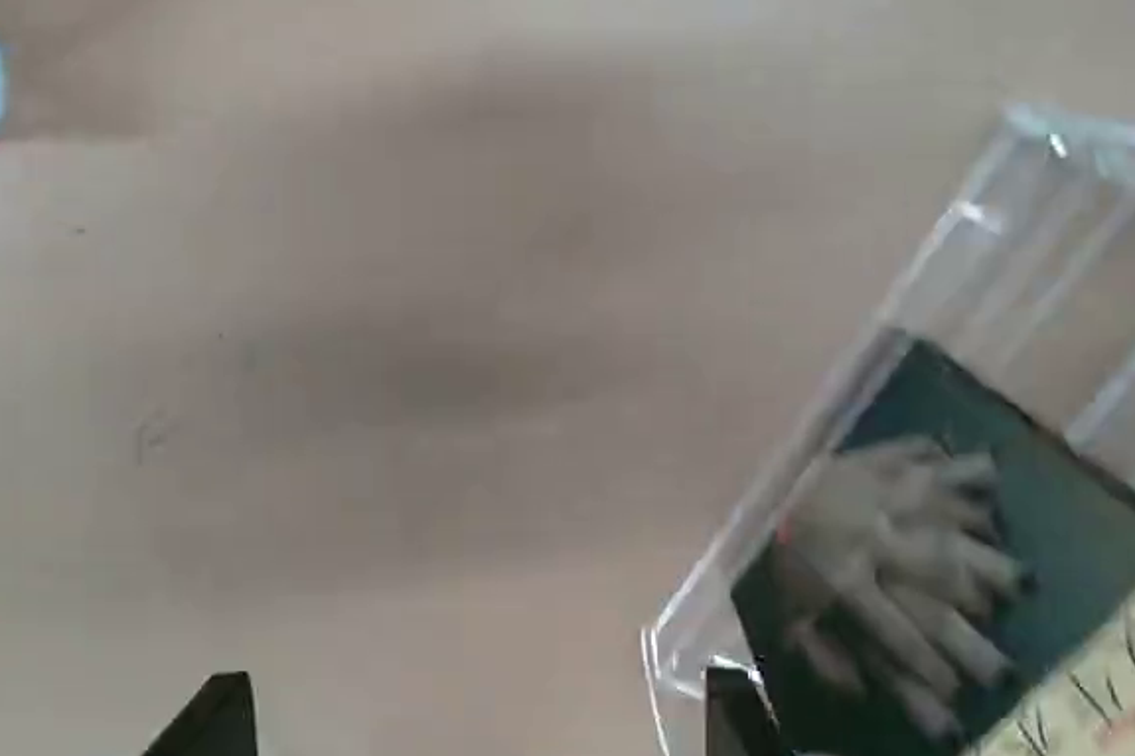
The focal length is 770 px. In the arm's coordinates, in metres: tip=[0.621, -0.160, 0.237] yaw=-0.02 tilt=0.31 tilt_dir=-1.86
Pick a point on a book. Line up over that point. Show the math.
Book: pixel (932, 571)
Spot straight below the gripper: (552, 328)
Gap right in the picture: about 0.149 m
Gap up in the picture: about -0.062 m
Picture right, in the arm's axes = (cos(yaw), sin(yaw)) = (cos(-0.02), sin(-0.02)) = (1.000, -0.020)
Picture up, in the arm's axes = (-sin(yaw), cos(yaw)) = (0.020, 1.000)
Move = gap right * picture right + gap up * picture up = 0.149 * (1.000, -0.020) + (-0.062) * (0.020, 1.000) = (0.148, -0.065) m
New position = tip + move = (0.621, -0.160) + (0.148, -0.065) = (0.769, -0.225) m
Length of the move = sqrt(0.148^2 + (-0.065)^2) = 0.162 m
Lined up to begin with (within 0.02 m)? 0.162 >= 0.02, so no
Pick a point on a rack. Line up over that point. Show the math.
Rack: pixel (1011, 224)
Spot straight below the gripper: (552, 328)
Gap right in the picture: about 0.198 m
Gap up in the picture: about 0.051 m
Picture right, in the arm's axes = (cos(yaw), sin(yaw)) = (cos(-0.02), sin(-0.02)) = (1.000, -0.020)
Picture up, in the arm's axes = (-sin(yaw), cos(yaw)) = (0.020, 1.000)
Move = gap right * picture right + gap up * picture up = 0.198 * (1.000, -0.020) + 0.051 * (0.020, 1.000) = (0.199, 0.047) m
New position = tip + move = (0.621, -0.160) + (0.199, 0.047) = (0.820, -0.113) m
Length of the move = sqrt(0.199^2 + 0.047^2) = 0.204 m
Lined up to begin with (within 0.02 m)? 0.204 >= 0.02, so no
